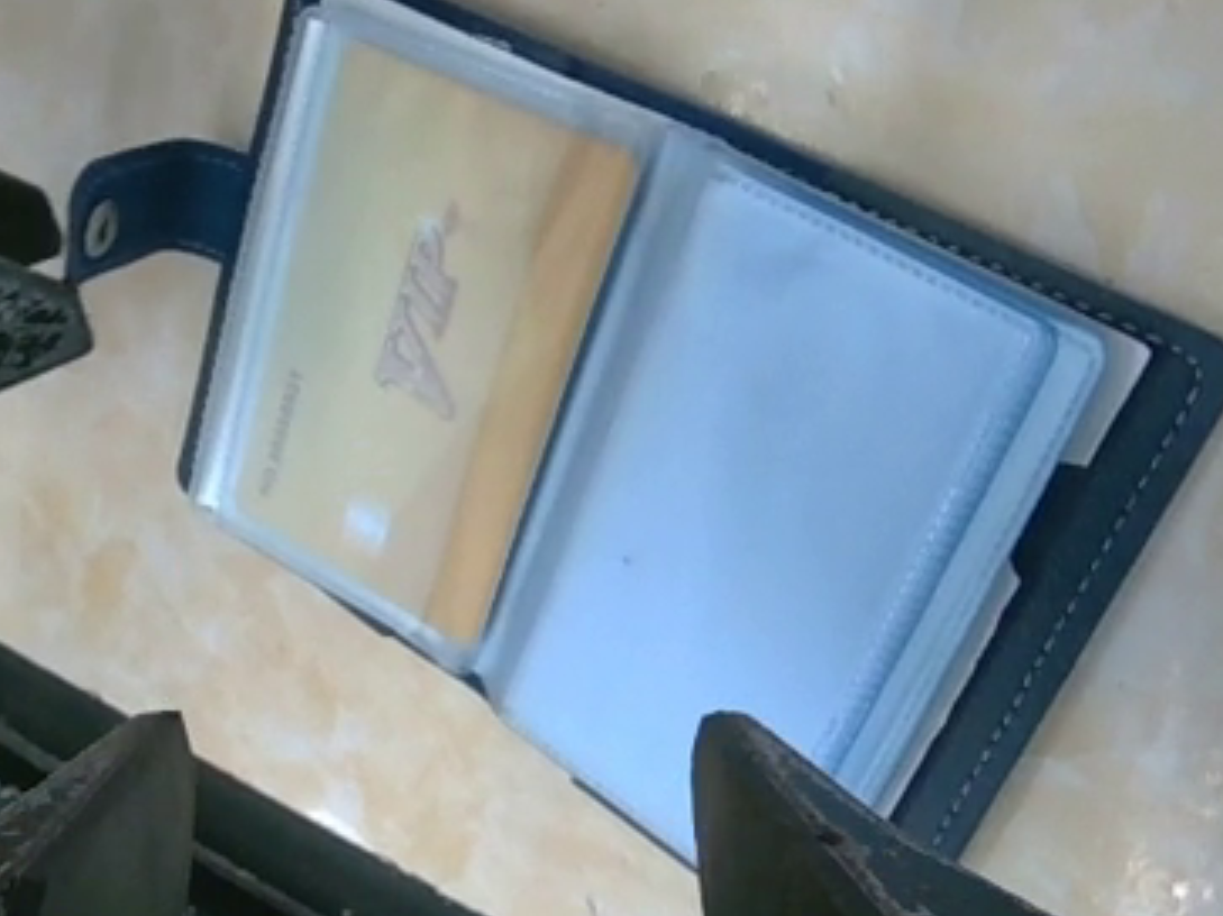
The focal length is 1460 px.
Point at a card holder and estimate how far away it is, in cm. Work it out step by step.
Position in the image: (682, 429)
Endpoints: (476, 687), (729, 121)
Size in pixels = sqrt((729 - 476)^2 + (687 - 121)^2) = 620 px
Physical size ≈ 9.7 cm
Distance from the camera = focal length * physical size / size in pixels = 1460 * 9.7 / 620 = 22.8 cm
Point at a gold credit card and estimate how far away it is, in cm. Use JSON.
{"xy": [463, 200], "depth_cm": 22.4}
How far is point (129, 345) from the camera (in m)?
0.301
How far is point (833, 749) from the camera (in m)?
0.202
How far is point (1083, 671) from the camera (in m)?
0.189
